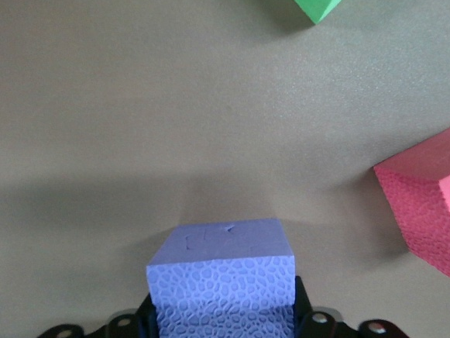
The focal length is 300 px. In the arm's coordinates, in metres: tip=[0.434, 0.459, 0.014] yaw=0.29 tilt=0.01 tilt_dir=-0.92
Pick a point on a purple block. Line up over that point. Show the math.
Purple block: pixel (221, 278)
Where the gripper would land: (229, 288)
Gap right in the picture ≈ -0.001 m
Gap up in the picture ≈ 0.025 m
Picture right, in the arm's axes = (cos(yaw), sin(yaw)) = (cos(0.29), sin(0.29)) = (0.958, 0.286)
Picture up, in the arm's axes = (-sin(yaw), cos(yaw)) = (-0.286, 0.958)
Move = gap right × picture right + gap up × picture up = -0.001 × (0.958, 0.286) + 0.025 × (-0.286, 0.958) = (-0.008, 0.024) m
New position = tip + move = (0.434, 0.459) + (-0.008, 0.024) = (0.426, 0.483) m
Length of the move = √((-0.008)² + 0.024²) = 0.025 m
Lined up before the move (within 0.02 m)? 0.025 ≥ 0.02, so no
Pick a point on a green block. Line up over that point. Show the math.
Green block: pixel (315, 4)
Where the gripper would land: (229, 288)
Gap right in the picture ≈ 0.045 m
Gap up in the picture ≈ 0.147 m
Picture right, in the arm's axes = (cos(yaw), sin(yaw)) = (cos(0.29), sin(0.29)) = (0.958, 0.286)
Picture up, in the arm's axes = (-sin(yaw), cos(yaw)) = (-0.286, 0.958)
Move = gap right × picture right + gap up × picture up = 0.045 × (0.958, 0.286) + 0.147 × (-0.286, 0.958) = (0.001, 0.154) m
New position = tip + move = (0.434, 0.459) + (0.001, 0.154) = (0.435, 0.613) m
Length of the move = √(0.001² + 0.154²) = 0.154 m
Lined up before the move (within 0.02 m)? 0.154 ≥ 0.02, so no
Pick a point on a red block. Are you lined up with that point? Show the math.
Red block: pixel (437, 184)
Where the gripper would land: (229, 288)
Gap right in the picture ≈ 0.086 m
Gap up in the picture ≈ 0.062 m
Picture right, in the arm's axes = (cos(yaw), sin(yaw)) = (cos(0.29), sin(0.29)) = (0.958, 0.286)
Picture up, in the arm's axes = (-sin(yaw), cos(yaw)) = (-0.286, 0.958)
Move = gap right × picture right + gap up × picture up = 0.086 × (0.958, 0.286) + 0.062 × (-0.286, 0.958) = (0.065, 0.084) m
New position = tip + move = (0.434, 0.459) + (0.065, 0.084) = (0.499, 0.543) m
Length of the move = √(0.065² + 0.084²) = 0.106 m
Lined up (within 0.02 m)? 0.106 ≥ 0.02, so no
